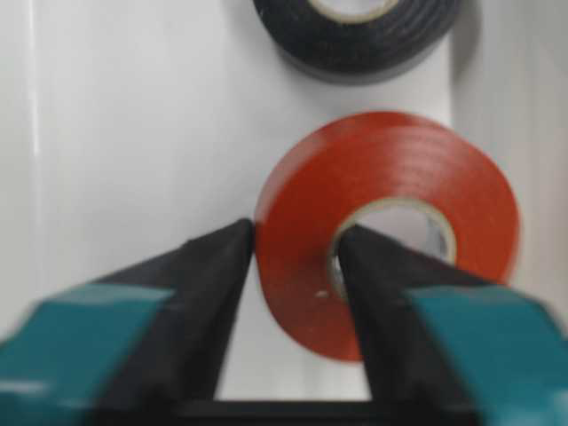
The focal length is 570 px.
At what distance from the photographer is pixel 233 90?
0.680ft

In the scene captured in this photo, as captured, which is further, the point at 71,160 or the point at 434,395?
the point at 71,160

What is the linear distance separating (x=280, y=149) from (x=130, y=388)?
0.139 metres

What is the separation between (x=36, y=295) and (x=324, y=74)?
0.140 m

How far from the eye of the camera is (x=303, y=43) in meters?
0.183

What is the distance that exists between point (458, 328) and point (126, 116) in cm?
16.7

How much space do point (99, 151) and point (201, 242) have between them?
0.328ft

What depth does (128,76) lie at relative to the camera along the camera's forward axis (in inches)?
8.44

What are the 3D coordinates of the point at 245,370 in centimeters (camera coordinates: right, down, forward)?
(-1.1, 6.0, 20.9)

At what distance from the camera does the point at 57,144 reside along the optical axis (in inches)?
8.69

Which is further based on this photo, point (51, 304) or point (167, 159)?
point (167, 159)

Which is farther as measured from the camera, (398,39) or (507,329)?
(398,39)

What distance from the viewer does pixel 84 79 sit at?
0.714 ft

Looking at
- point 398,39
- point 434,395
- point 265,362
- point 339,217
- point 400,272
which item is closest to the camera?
point 434,395

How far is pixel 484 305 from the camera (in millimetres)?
83

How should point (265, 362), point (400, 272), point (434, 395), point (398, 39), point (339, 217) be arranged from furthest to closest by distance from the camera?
point (265, 362) > point (398, 39) > point (339, 217) > point (400, 272) > point (434, 395)

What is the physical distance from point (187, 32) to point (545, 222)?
142 mm

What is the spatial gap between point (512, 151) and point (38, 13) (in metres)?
0.184

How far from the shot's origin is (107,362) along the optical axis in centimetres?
7.4

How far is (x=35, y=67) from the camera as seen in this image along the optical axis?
0.729ft

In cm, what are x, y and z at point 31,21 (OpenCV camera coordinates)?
(-9.6, -7.4, 22.2)

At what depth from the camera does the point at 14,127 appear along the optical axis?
22.0 cm

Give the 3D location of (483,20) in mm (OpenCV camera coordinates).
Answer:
(70, -64, 190)
